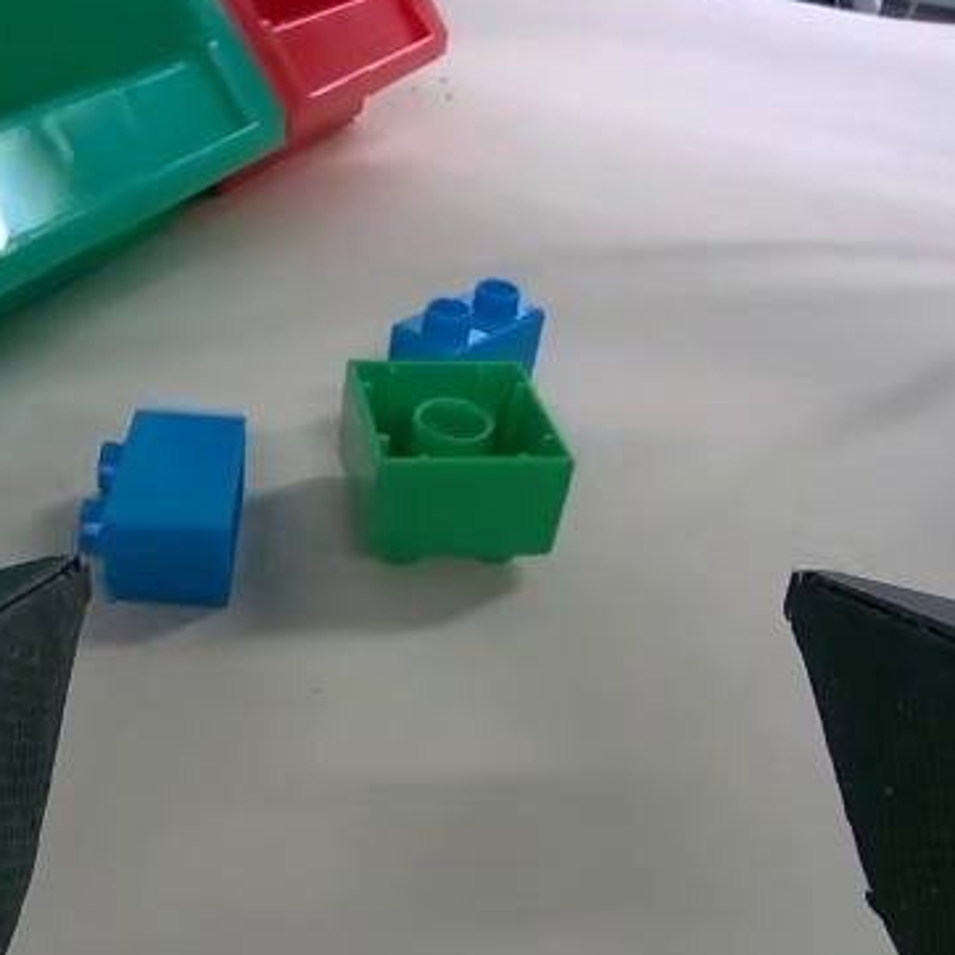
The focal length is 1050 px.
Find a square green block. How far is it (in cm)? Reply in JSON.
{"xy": [460, 465], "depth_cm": 16.5}
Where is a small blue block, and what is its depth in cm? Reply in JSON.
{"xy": [489, 325], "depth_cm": 21.0}
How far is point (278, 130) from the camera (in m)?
0.26
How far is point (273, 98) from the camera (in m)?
0.26
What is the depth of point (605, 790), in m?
0.14
